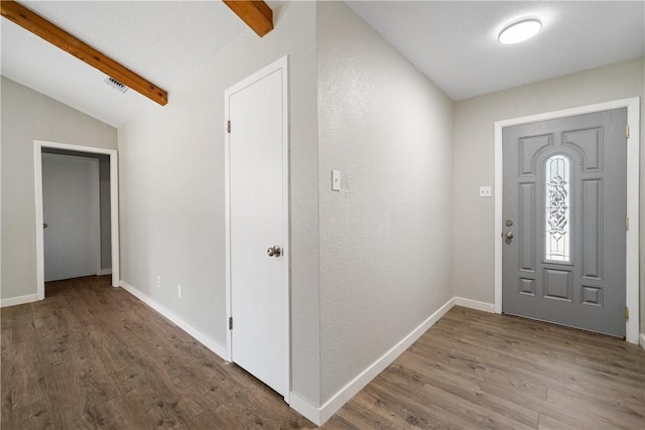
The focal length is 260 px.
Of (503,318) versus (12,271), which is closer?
(503,318)

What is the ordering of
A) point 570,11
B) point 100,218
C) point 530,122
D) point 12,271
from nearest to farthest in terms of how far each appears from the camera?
1. point 570,11
2. point 530,122
3. point 12,271
4. point 100,218

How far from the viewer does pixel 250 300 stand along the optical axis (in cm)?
189

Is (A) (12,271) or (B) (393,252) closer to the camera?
(B) (393,252)

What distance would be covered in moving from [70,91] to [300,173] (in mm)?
3856

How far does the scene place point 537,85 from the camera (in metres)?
2.68

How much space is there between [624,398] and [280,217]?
2.43 meters

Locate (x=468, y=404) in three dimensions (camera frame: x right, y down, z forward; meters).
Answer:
(0.90, 1.17, 1.60)

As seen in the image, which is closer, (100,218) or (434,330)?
(434,330)

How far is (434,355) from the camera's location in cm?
214

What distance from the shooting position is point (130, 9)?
6.32 feet

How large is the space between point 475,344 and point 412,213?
126 cm

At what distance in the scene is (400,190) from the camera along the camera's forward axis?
2211 millimetres

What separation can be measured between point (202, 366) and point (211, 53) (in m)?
2.55

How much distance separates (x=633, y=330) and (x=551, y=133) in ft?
6.26

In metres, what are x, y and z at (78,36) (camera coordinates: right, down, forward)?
(-2.18, -1.59, 2.32)

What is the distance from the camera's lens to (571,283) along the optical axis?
8.43 ft

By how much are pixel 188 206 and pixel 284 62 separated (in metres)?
1.70

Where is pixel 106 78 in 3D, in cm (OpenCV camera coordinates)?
(-236, -150, 285)

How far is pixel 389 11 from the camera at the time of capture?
1.73m

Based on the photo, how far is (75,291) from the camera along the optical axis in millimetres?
3988

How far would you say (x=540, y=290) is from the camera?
2725mm

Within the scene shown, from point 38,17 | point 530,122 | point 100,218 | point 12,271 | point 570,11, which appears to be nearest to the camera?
point 570,11
